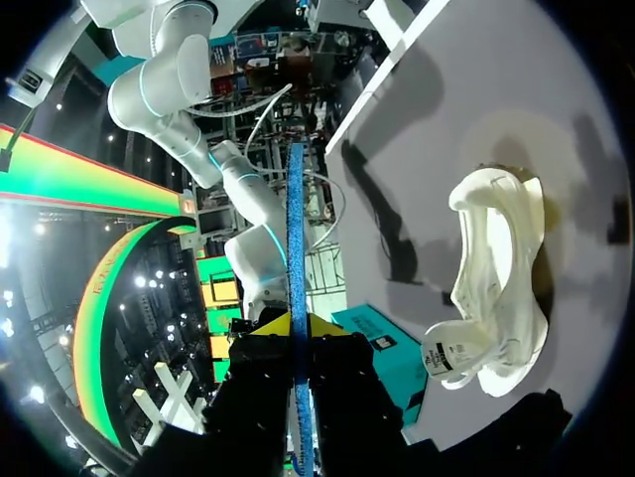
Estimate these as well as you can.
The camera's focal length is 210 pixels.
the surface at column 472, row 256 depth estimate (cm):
17.9
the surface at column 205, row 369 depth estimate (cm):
565.7
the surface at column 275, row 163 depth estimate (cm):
225.0
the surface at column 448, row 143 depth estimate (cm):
25.3
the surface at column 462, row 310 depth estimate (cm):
17.5
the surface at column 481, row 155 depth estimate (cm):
19.7
